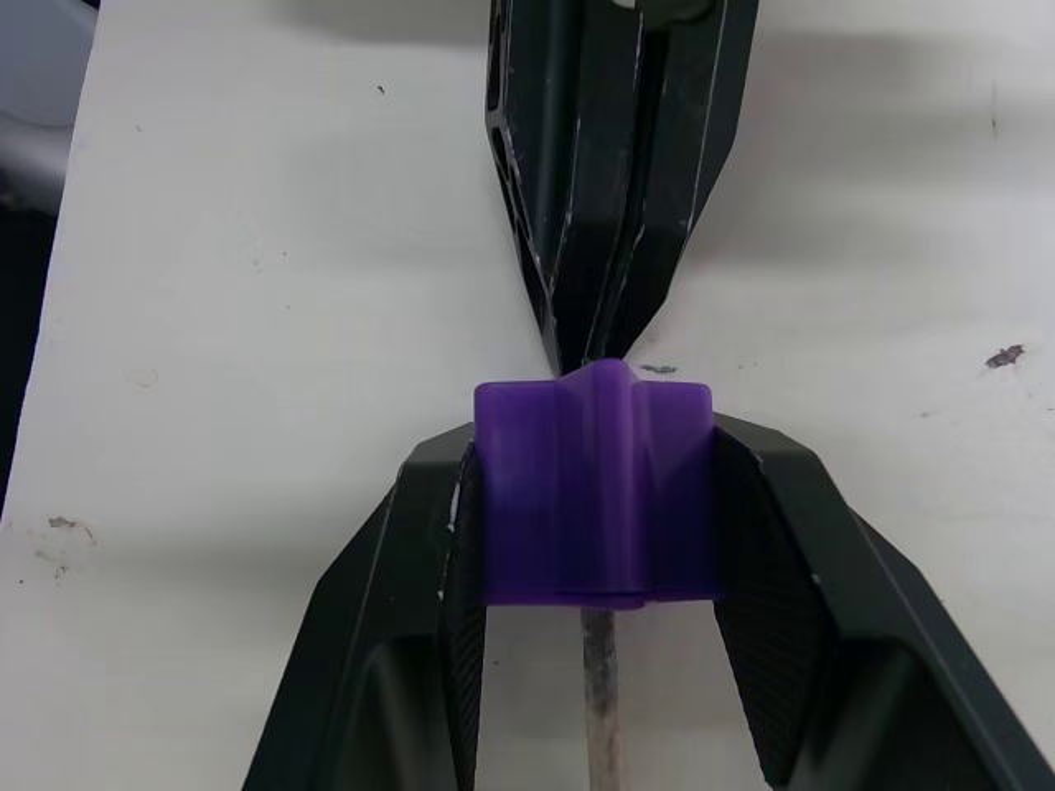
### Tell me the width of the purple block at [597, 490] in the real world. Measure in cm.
about 2.9cm

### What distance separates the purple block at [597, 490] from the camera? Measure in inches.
about 3.1in

